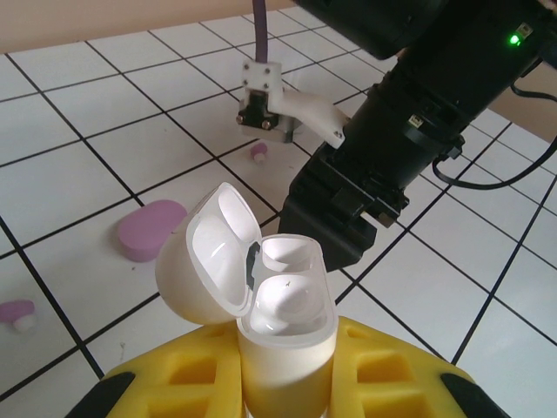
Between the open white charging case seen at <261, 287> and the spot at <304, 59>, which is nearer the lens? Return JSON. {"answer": "open white charging case seen at <261, 287>"}
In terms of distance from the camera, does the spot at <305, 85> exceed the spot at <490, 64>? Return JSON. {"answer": true}
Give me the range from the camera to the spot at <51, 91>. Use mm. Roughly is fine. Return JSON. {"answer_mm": 405}
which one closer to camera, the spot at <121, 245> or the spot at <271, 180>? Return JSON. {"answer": "spot at <121, 245>"}
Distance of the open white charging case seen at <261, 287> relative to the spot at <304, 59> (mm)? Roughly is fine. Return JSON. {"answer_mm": 585}
